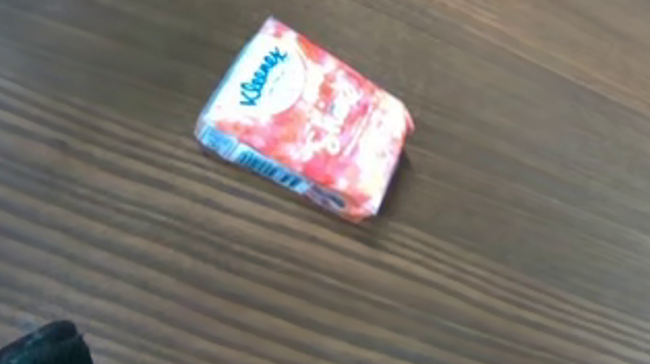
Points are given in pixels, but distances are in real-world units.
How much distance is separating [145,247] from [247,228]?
0.036m

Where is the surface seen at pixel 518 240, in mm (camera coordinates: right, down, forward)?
(90, 28, 307)

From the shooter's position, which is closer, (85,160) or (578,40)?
(85,160)

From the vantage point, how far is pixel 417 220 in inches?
11.50

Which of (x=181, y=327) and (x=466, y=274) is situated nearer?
(x=181, y=327)

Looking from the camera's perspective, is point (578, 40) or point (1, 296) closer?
point (1, 296)

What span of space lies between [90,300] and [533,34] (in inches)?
10.14

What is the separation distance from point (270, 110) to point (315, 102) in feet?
0.058

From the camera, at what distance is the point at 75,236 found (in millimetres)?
244

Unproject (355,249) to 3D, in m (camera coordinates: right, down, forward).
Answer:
(0.013, 0.027, 0.277)

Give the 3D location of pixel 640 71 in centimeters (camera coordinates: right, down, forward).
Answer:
(19.4, -6.7, 38.6)

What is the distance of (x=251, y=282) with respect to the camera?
0.258 m

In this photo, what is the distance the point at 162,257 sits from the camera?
251 mm

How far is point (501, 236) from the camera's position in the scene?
0.305 m

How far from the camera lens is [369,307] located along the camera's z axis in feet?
0.889

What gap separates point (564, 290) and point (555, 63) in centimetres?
13.0

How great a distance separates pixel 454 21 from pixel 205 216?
0.167 meters

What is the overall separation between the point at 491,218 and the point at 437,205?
2.8 centimetres

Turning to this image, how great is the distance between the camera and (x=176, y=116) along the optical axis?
27.1 cm

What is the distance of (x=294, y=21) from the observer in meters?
0.306

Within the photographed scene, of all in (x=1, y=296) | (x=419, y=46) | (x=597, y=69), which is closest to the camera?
(x=1, y=296)

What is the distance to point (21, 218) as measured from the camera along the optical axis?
0.241 metres

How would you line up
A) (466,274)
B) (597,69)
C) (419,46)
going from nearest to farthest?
1. (466,274)
2. (419,46)
3. (597,69)
